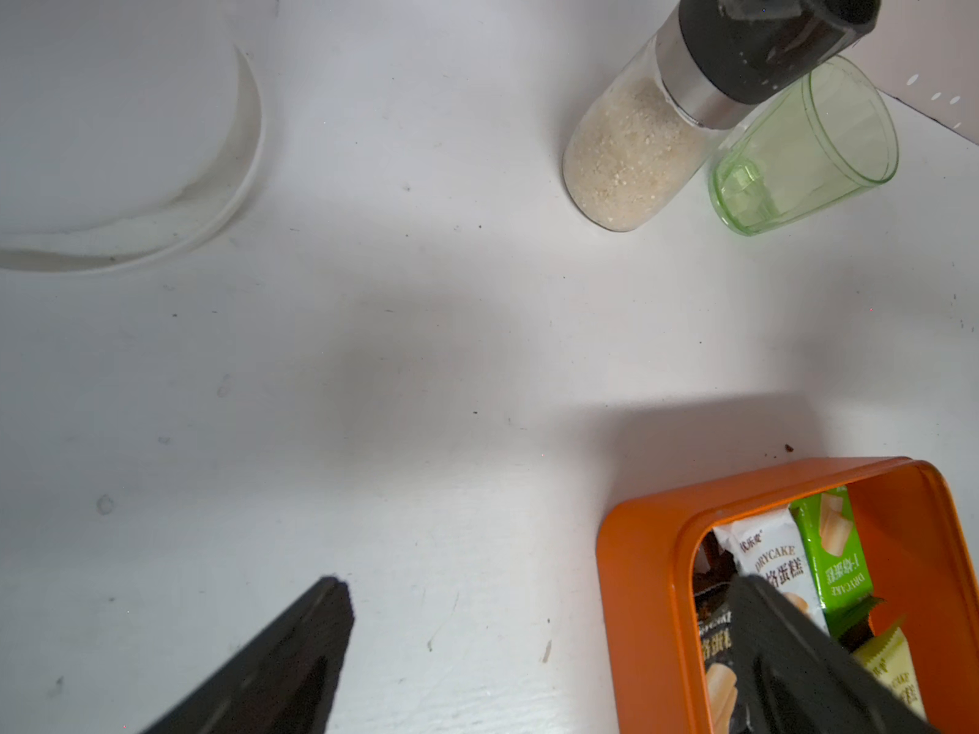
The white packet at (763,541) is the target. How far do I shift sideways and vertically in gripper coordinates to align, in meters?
0.103m to the right / 0.069m down
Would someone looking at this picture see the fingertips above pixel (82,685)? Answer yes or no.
yes
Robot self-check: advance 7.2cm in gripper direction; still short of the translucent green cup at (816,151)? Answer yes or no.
yes
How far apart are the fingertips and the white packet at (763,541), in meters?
0.144m
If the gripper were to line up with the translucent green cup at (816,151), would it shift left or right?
right
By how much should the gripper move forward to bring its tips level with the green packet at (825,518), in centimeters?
10.7cm
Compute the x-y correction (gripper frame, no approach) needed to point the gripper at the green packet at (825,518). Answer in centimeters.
15.9cm to the right / 9.2cm down
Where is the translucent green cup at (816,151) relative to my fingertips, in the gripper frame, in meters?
0.140m to the right / 0.082m up / 0.171m forward
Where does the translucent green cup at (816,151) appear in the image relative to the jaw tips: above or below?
above
